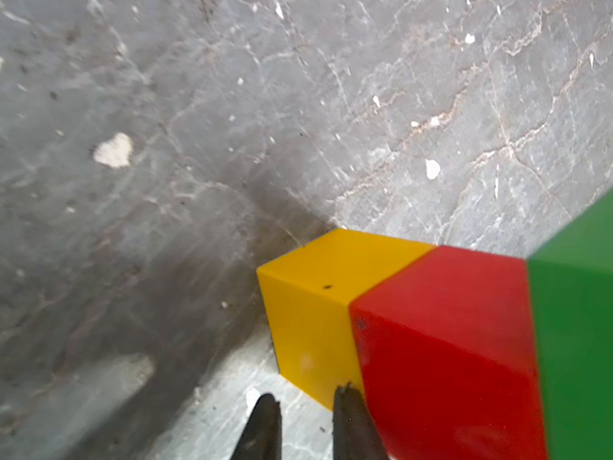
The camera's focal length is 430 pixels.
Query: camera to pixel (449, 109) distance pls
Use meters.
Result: 0.16 m.
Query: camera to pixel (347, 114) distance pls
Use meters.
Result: 0.13 m.
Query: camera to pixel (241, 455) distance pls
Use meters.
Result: 0.08 m.
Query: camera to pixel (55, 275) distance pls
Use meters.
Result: 0.09 m.
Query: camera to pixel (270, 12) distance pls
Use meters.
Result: 0.11 m.
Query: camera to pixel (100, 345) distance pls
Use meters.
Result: 0.10 m.
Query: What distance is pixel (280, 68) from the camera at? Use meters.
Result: 0.12 m.
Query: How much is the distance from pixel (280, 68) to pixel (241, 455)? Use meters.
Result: 0.09 m.
